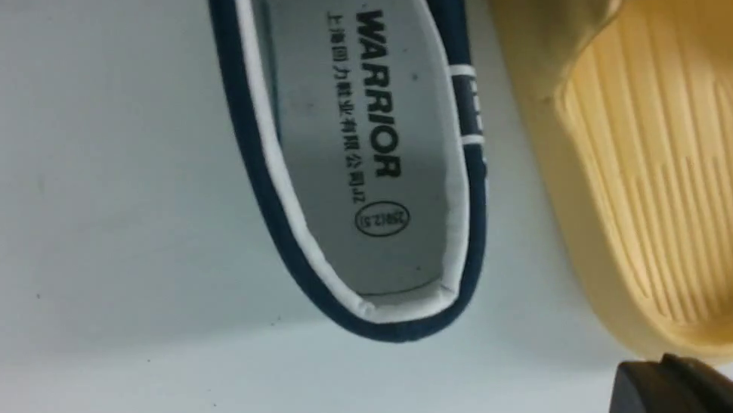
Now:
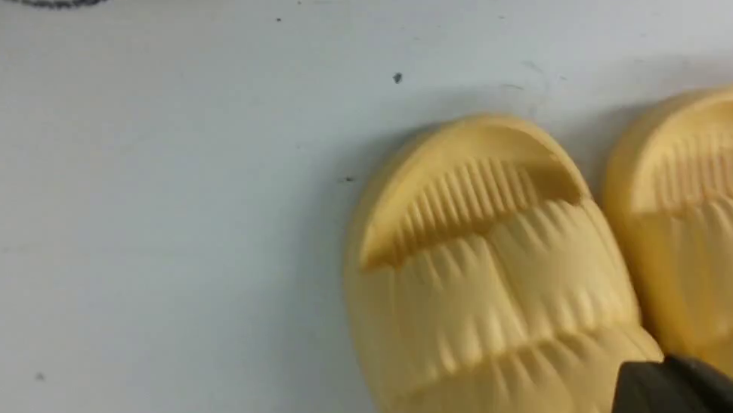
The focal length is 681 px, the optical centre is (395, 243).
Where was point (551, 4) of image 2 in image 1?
out of view
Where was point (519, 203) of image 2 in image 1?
out of view
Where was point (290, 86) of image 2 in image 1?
out of view
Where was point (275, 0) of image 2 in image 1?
out of view
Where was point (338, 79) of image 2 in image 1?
out of view
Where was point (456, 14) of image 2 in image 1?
out of view
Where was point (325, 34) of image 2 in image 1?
out of view
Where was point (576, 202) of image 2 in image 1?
out of view
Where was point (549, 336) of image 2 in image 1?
out of view
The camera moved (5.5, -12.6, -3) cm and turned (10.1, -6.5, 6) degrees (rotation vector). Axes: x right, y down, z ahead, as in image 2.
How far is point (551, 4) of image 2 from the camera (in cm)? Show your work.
Match in image 1: out of view, so can't triangulate
Depth by eye ≈ 28.4 cm
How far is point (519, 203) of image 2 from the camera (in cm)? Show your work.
Match in image 1: out of view, so can't triangulate
Depth by eye ≈ 25.7 cm
